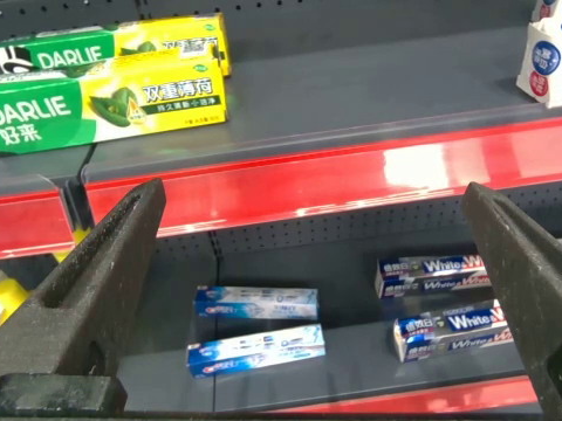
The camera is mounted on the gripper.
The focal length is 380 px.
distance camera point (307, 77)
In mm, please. Looks like 318 mm.
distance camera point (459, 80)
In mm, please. Looks like 301 mm.
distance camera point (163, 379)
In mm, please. Looks like 543 mm.
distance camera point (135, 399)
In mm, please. Looks like 525 mm.
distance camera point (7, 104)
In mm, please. Looks like 237 mm.
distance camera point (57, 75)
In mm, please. Looks like 243 mm.
